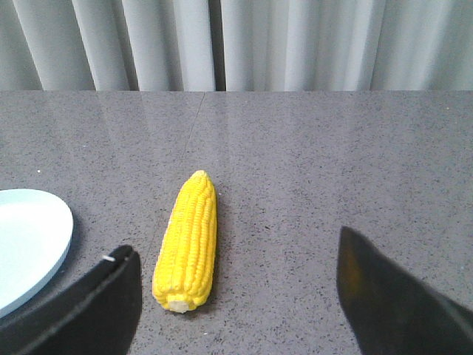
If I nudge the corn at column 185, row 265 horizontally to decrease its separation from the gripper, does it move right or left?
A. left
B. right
B
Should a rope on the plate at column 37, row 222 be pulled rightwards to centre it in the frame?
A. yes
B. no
A
